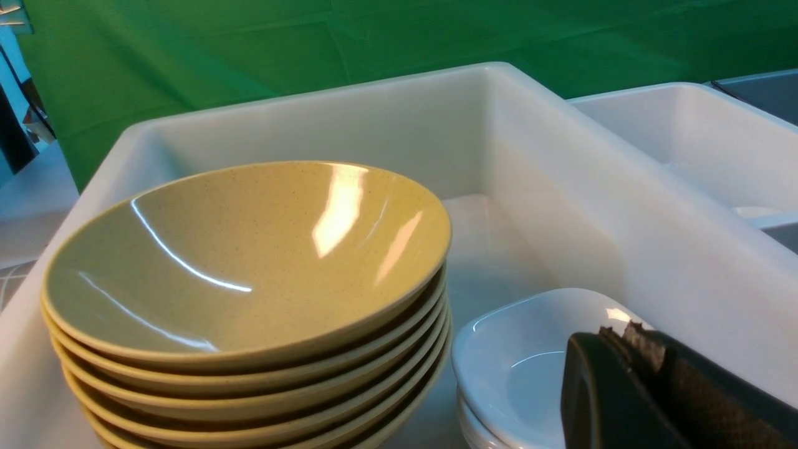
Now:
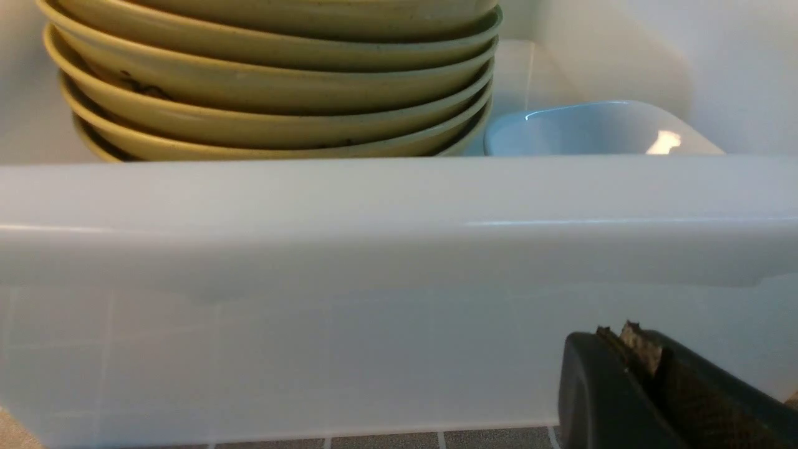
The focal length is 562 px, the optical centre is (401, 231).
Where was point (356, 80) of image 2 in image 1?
[330, 383]
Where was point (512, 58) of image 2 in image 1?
[468, 217]
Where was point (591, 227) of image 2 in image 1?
out of view
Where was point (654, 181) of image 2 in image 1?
out of view
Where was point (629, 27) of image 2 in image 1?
[561, 200]
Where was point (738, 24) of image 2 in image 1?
[645, 217]
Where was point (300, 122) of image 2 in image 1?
[288, 428]
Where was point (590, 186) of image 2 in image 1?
out of view
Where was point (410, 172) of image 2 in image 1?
out of view
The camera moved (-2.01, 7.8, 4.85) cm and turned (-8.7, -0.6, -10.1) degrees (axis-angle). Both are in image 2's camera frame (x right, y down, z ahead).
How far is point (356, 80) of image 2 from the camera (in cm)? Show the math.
In image 1: (330, 383)
Lens distortion: small
Corrected for the turn = (330, 383) rotated by (8.7, 0.6, 10.1) degrees = (320, 281)
Disparity in y = 281 − 80 = 201 px
Pixels from centre = 281 − 231 = 50 px
Depth = (focal length × move down − pixels from centre × move ahead) ÷ disparity = (562 × 7.8 − 50 × 4.85) ÷ 201 = (4383.6 − 242.5) ÷ 201 = 4141.1 ÷ 201 = 20.6 cm
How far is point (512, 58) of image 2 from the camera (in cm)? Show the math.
In image 1: (468, 217)
Lens distortion: small
Corrected for the turn = (468, 217) rotated by (8.7, 0.6, 10.1) degrees = (484, 144)
Disparity in y = 144 − 58 = 86 px
Pixels from centre = 144 − 231 = -87 px
Depth = (focal length × move down − pixels from centre × move ahead) ÷ disparity = (562 × 7.8 − (-87) × 4.85) ÷ 86 = (4383.6 − (-421.95)) ÷ 86 = 4805.55 ÷ 86 = 55.9 cm
